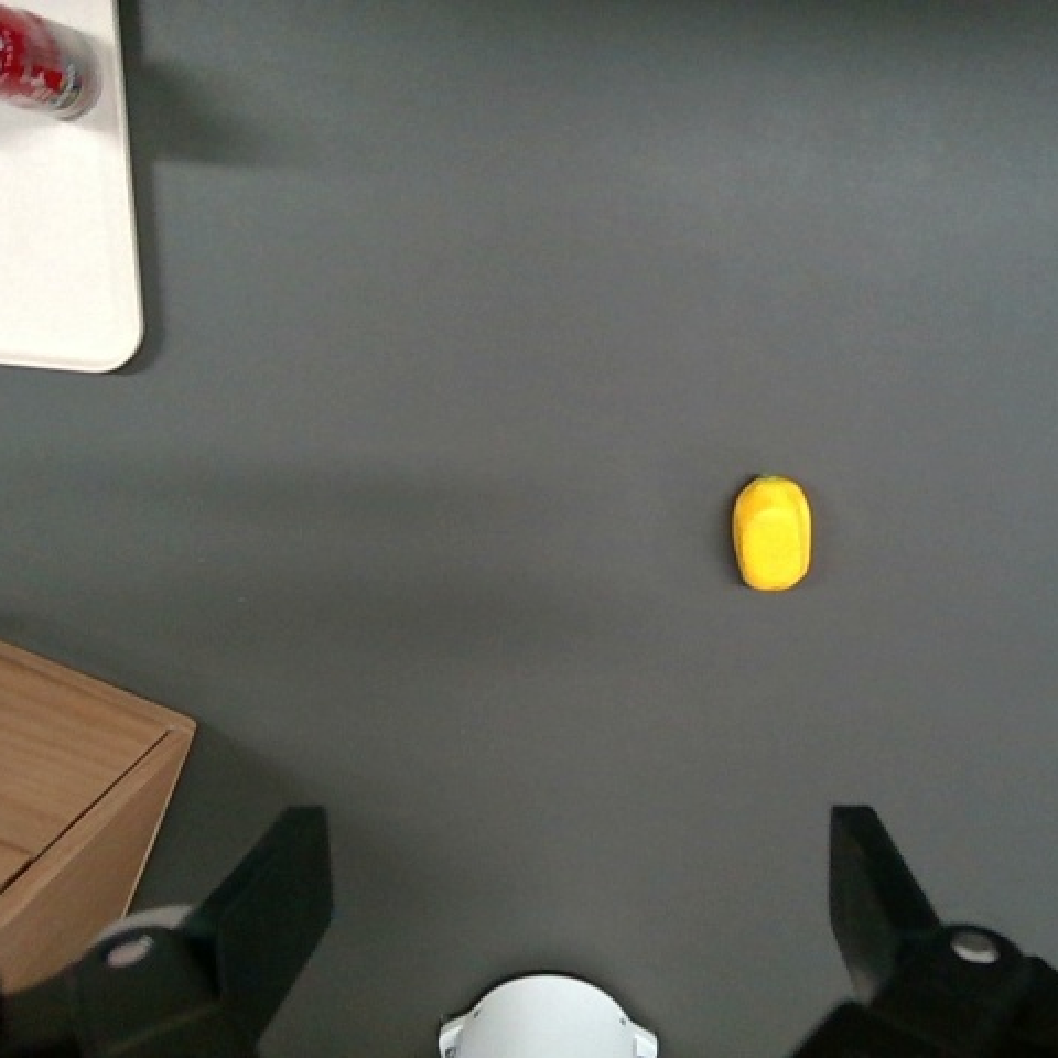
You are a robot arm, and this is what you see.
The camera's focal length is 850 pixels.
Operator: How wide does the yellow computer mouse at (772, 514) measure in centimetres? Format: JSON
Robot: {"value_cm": 5.0}
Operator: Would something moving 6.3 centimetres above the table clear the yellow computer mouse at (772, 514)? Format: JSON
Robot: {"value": true}
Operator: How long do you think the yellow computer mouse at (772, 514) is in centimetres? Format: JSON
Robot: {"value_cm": 7.4}
